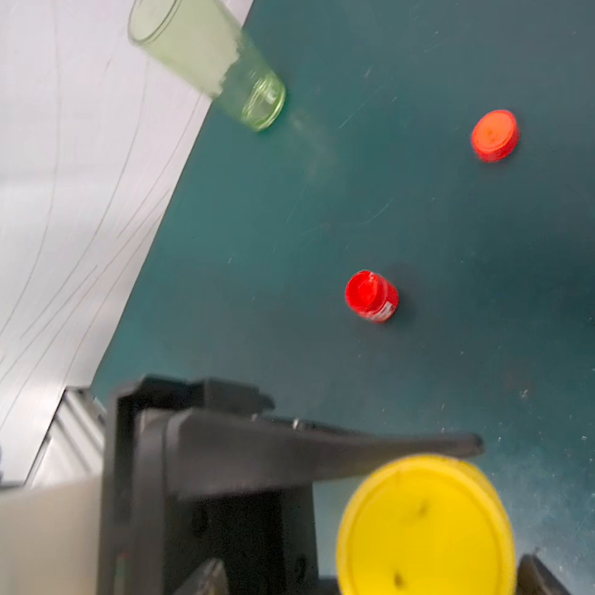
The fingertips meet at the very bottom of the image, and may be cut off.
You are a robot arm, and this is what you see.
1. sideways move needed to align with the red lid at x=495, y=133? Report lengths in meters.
0.102 meters right
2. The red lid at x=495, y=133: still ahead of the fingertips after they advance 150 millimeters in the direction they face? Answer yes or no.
Yes
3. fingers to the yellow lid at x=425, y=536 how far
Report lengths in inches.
Roughly 1.0 inches
